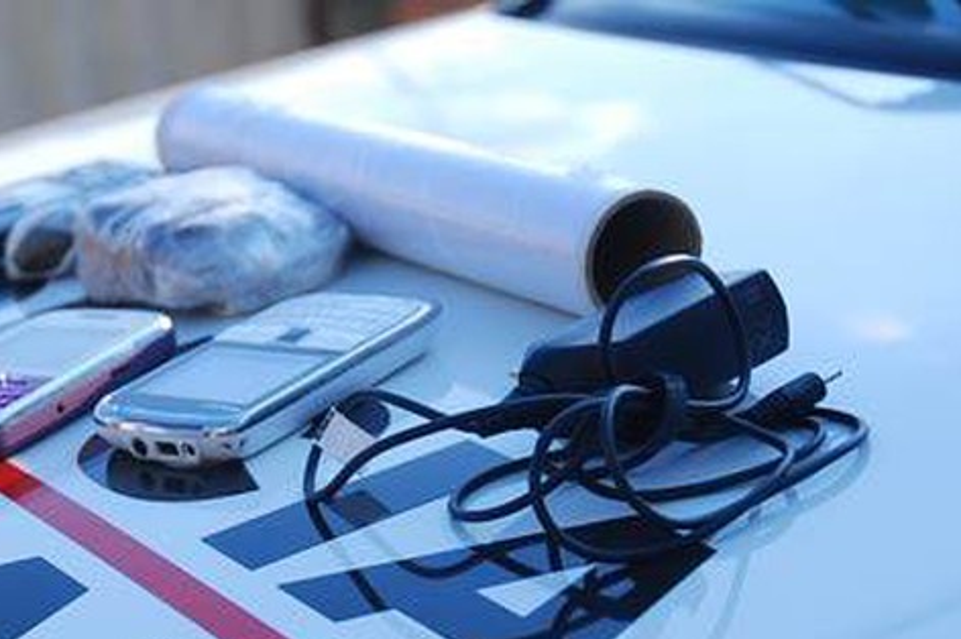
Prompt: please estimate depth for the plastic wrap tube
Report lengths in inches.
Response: Roughly 38.2 inches.

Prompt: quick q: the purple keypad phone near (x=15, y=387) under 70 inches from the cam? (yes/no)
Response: Yes

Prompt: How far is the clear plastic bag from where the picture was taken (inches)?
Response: The depth is 38.1 inches.

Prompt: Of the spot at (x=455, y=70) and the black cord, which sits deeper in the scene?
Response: The spot at (x=455, y=70), I'd say.

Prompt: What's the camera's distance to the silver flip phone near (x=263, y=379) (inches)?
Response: 34.5 inches from the camera.

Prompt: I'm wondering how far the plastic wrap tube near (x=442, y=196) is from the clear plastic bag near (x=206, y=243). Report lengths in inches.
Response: ~3.1 inches

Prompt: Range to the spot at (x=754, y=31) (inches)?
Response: Estimated at 45.0 inches.

